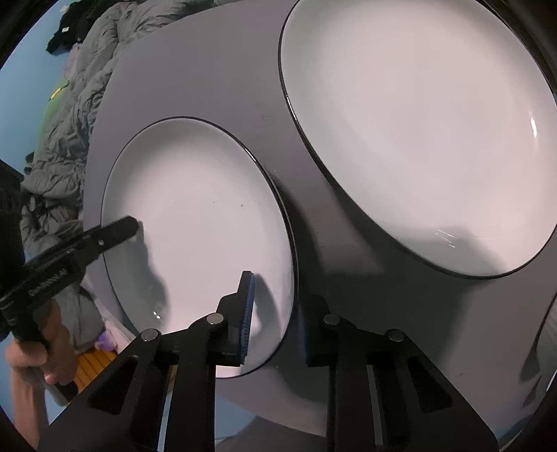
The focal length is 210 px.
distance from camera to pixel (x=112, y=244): 13.6 cm
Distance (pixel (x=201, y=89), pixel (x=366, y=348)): 18.9 cm
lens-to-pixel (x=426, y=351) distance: 9.3 cm
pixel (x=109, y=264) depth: 15.4 cm
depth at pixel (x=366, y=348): 6.1 cm
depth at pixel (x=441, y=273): 8.9 cm
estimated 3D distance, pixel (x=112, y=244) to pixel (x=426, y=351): 23.9 cm
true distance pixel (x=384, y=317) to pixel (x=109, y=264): 22.0 cm
